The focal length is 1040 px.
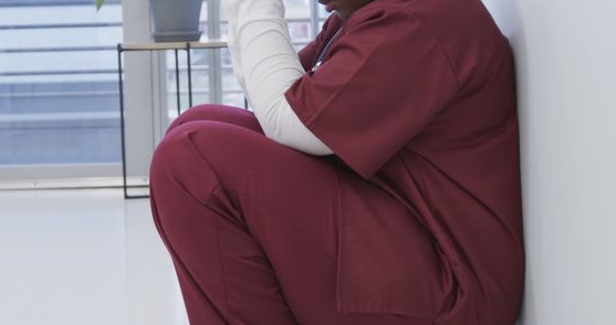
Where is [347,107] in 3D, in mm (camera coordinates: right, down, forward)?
(48, -66, 1257)

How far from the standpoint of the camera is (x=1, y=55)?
4.11 meters

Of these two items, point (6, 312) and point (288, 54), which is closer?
point (288, 54)

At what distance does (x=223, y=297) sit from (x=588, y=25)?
0.60 metres

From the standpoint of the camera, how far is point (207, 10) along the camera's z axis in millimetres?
4192

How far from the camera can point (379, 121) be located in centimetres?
125

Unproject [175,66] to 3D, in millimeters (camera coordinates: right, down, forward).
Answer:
(-526, -379, 4112)

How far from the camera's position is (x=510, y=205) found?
1.40 metres

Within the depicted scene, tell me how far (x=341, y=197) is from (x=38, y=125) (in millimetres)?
3068

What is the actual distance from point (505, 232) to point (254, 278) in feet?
1.10

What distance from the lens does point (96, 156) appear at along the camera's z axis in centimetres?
418

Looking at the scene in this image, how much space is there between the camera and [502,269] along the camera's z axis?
4.54ft

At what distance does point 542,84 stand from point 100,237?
2.12 metres

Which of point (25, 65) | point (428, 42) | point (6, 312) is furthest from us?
point (25, 65)

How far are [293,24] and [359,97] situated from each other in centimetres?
344

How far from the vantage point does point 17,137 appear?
13.7ft

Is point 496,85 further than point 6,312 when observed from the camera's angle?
No

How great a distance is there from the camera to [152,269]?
2.70 m

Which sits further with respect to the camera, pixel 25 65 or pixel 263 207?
pixel 25 65

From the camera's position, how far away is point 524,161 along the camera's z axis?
1380 mm

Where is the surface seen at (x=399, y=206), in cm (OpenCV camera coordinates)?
(12, 6, 135)

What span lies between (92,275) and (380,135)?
5.10ft

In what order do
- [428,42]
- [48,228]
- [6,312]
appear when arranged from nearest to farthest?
[428,42] < [6,312] < [48,228]
